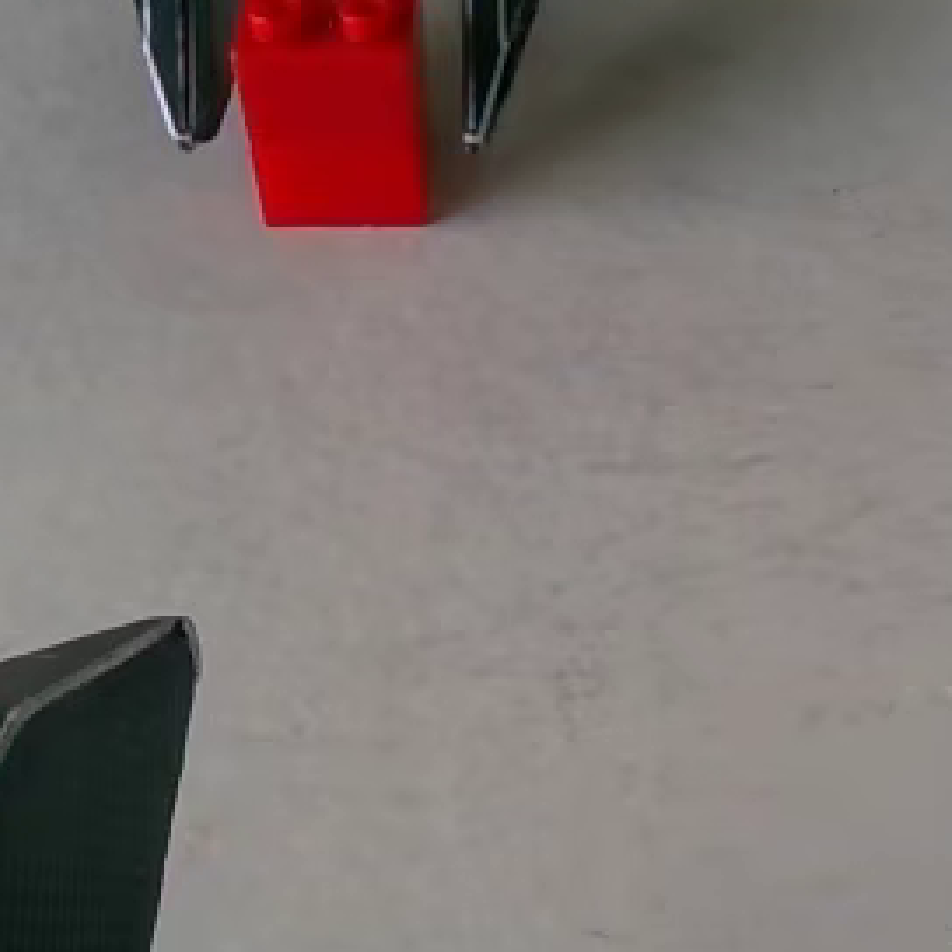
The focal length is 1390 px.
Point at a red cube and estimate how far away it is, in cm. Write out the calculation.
Location: (334, 85)
Opposite edges: (236, 87), (425, 87)
Apparent span = 425 - 236 = 189 px
Actual span: about 3.3 cm
Depth = focal length * actual span / apparent span = 1390 * 3.3 / 189 = 24.3 cm
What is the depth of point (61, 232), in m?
0.260
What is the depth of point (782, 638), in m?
0.207
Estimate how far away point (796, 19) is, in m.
0.300
